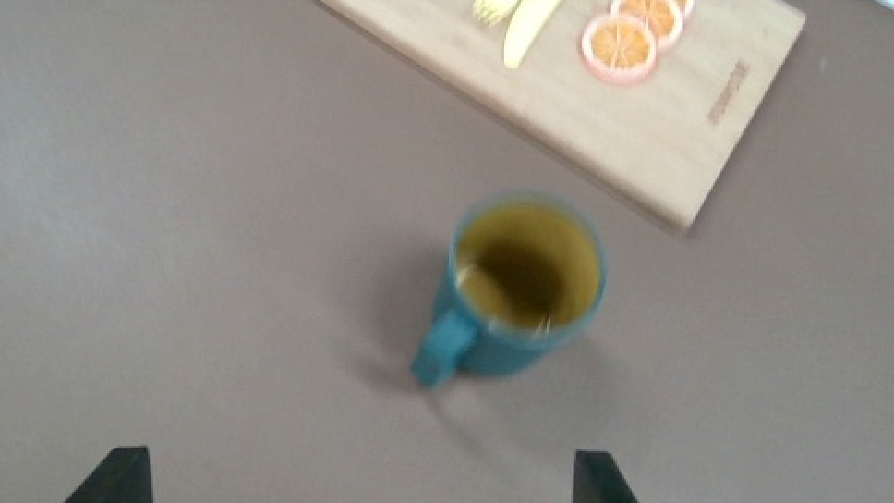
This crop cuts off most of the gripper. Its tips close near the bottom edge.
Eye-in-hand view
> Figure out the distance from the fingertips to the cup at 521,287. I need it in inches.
11.7
